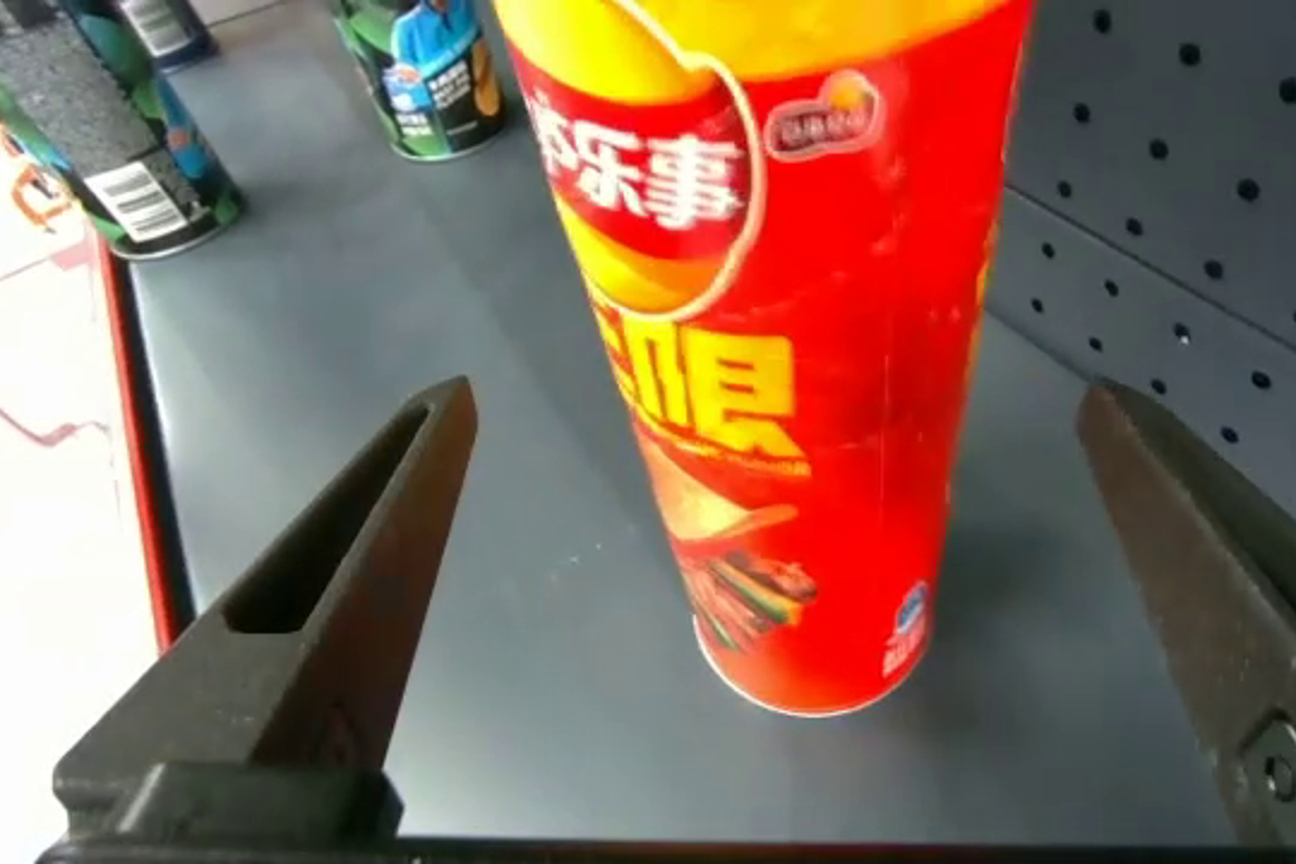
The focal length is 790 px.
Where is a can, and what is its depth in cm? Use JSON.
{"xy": [414, 39], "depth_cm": 37.2}
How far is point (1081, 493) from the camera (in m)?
0.252
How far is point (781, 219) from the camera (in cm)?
9.2
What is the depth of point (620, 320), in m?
0.119
